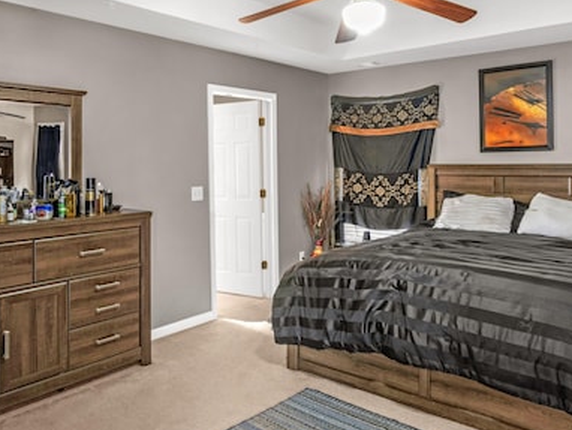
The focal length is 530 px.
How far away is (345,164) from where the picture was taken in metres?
5.79

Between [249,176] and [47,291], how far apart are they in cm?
254

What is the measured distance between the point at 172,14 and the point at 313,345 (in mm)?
2389

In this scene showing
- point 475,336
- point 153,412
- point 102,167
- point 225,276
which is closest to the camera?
point 475,336

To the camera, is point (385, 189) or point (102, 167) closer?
point (102, 167)

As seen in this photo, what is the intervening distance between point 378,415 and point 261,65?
3.40m

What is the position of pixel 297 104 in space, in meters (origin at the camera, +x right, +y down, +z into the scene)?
(0.12, -1.18, 5.49)

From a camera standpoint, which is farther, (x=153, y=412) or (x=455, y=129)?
(x=455, y=129)

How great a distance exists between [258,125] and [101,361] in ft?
8.81

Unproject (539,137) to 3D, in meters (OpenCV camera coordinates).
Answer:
(2.24, -0.69, 4.44)

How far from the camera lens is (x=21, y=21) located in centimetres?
340

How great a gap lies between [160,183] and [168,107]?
62 centimetres

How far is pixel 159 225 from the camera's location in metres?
4.30

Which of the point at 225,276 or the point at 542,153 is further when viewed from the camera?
the point at 225,276

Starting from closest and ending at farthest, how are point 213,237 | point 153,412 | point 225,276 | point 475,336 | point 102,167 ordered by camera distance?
point 475,336, point 153,412, point 102,167, point 213,237, point 225,276

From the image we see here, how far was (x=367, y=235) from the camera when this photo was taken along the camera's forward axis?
5658mm

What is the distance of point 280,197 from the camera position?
17.6 feet

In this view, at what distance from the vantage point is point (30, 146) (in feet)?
11.4

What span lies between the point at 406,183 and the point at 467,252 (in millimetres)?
2065

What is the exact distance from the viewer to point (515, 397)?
2.51m

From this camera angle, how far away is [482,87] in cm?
473

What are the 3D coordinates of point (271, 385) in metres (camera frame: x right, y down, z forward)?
(-0.08, 1.03, 3.34)

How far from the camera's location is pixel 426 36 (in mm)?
4470
